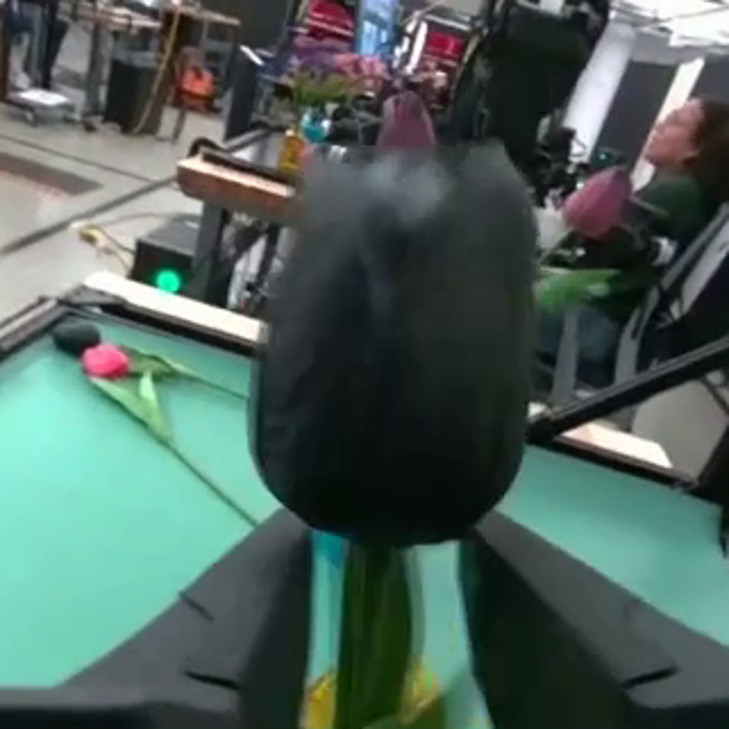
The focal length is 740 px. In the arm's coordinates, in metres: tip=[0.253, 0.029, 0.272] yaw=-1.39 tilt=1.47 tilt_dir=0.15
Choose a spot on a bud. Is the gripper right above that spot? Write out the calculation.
Bud: at (389, 341)
Spot straight below the gripper: (395, 542)
Offset right in the picture ≈ -0.011 m
Offset up in the picture ≈ -0.006 m (as if seen from straight overhead; perspective puts the point's pixel above the landing spot)
Picture right, in the arm's axes = (cos(yaw), sin(yaw)) = (cos(-1.39), sin(-1.39)) = (0.180, -0.984)
Picture up, in the arm's axes = (-sin(yaw), cos(yaw)) = (0.984, 0.180)
Move = offset right * picture right + offset up * picture up = -0.011 * (0.180, -0.984) + (-0.006) * (0.984, 0.180) = (-0.008, 0.010) m
Goal = tip + move = (0.253, 0.029) + (-0.008, 0.010) = (0.245, 0.039) m
Length of the move = sqrt((-0.008)^2 + 0.010^2) = 0.013 m
Lined up (within 0.02 m)? 0.013 < 0.02, so yes
